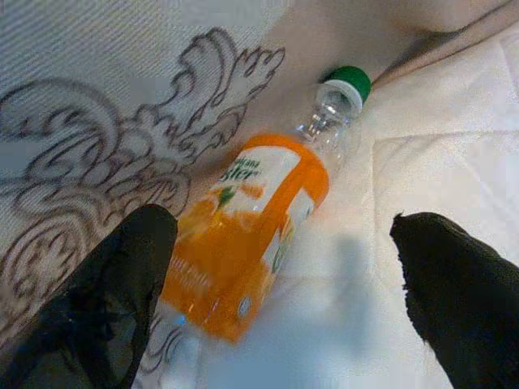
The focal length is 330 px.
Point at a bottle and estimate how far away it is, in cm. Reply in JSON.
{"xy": [237, 231], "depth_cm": 14.8}
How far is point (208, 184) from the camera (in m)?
0.18
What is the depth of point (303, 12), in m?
0.13
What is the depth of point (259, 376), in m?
0.17
